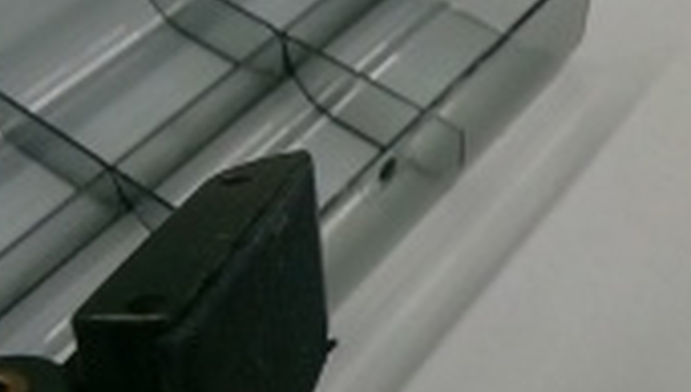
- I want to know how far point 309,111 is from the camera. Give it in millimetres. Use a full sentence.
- The depth of point 309,111 is 258 millimetres.
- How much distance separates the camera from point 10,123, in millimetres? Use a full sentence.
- Along the camera's viewing axis, point 10,123 is 254 millimetres out.
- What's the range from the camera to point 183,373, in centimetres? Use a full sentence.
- In this image, the depth of point 183,373 is roughly 7.8 centimetres.
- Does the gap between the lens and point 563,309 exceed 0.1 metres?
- Yes
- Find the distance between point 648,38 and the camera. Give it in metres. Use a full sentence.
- Point 648,38 appears at a camera distance of 0.274 metres.
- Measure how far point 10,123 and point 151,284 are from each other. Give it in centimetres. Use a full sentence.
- Measured in 3D, the distance from point 10,123 to point 151,284 is 18.5 centimetres.
